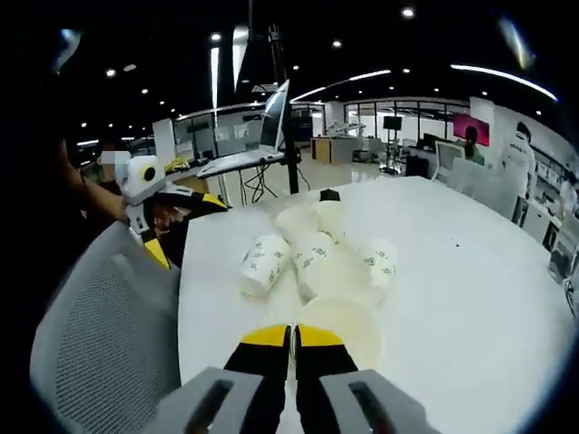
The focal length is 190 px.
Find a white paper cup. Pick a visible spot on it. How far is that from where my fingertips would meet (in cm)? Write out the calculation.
Where the fingertips would meet: at (305, 310), depth ≈ 12.8 cm
White paper cup: at (298, 221), depth ≈ 32.3 cm
Ahead = object depth − fingertip depth = 32.3 − 12.8 = 19.5 cm
Right of the fingertips ≈ 0.5 cm
Down from the fingertips ≈ -7.5 cm
Straight-line distance = √(ahead² + right² + down²) = √(19.5² + 0.5² + (-7.5)²) = 20.9 cm
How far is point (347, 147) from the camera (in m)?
4.225
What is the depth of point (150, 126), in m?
3.665
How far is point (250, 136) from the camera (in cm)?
498.9
